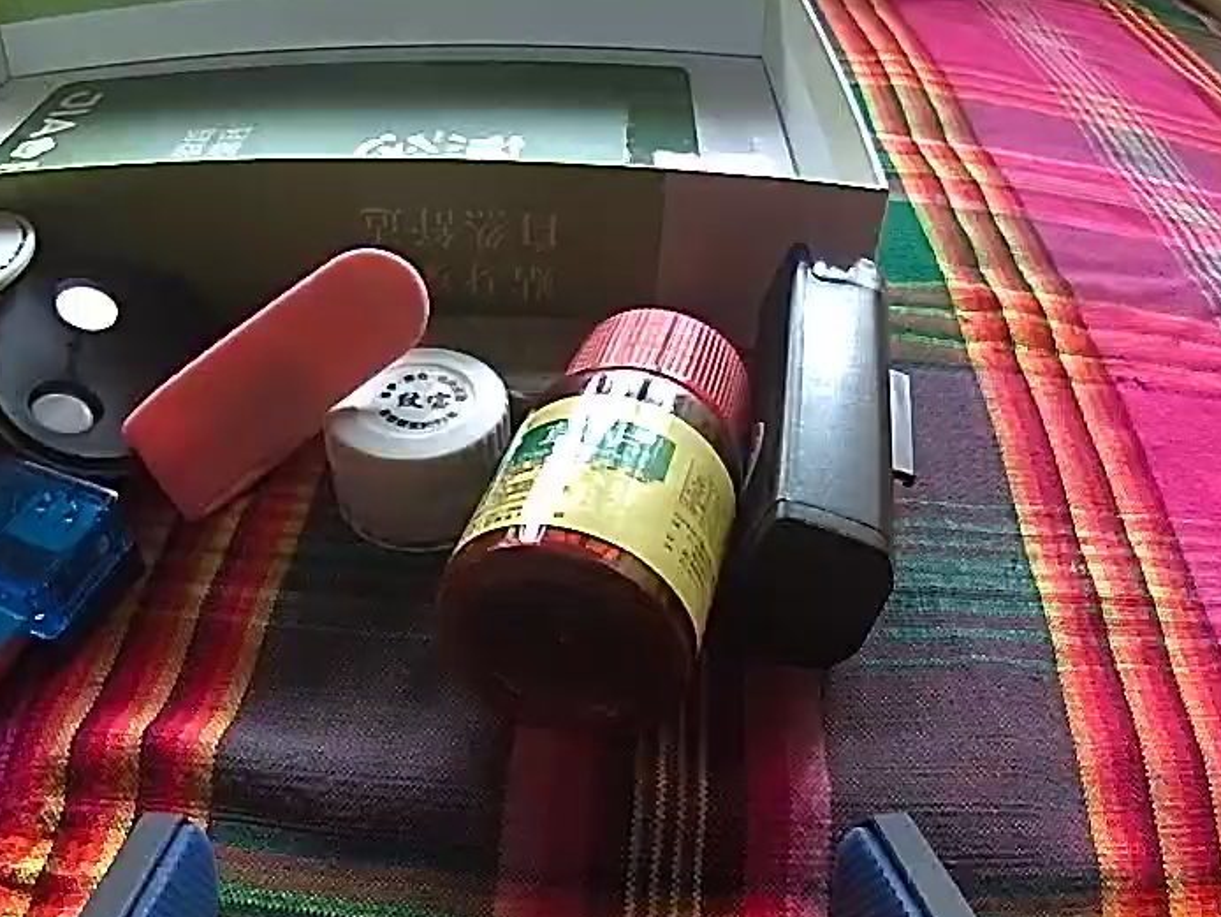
Suppose the white cap @ [419, 437] is pushed on its right side, camera view. Does it slide toward the red lid @ [664, 342]?
no

In image coordinates where x increases rightward, what sign, negative or positive, does the horizontal displacement from the white cap @ [419, 437] to the red lid @ [664, 342] have?
positive

